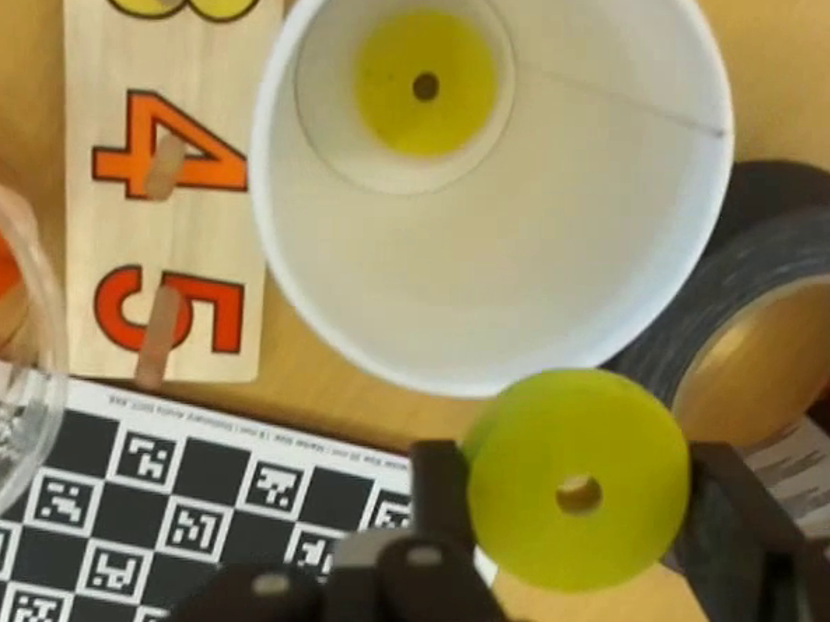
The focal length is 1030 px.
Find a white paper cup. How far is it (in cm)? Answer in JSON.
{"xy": [595, 181], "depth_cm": 23.2}
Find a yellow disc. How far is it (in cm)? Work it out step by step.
Location: (394, 112)
Edges: (426, 9), (426, 158)
Size in pixels = 158 - 9 = 149 px
Physical size ≈ 3.9 cm
Distance = focal length * physical size / size in pixels = 1030 * 3.9 / 149 = 27.0 cm
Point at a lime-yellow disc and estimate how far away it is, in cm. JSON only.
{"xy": [577, 434], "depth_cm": 16.5}
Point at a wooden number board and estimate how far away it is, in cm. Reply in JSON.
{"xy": [189, 238], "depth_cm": 27.8}
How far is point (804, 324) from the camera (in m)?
0.329
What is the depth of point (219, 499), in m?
0.315
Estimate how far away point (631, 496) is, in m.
0.166
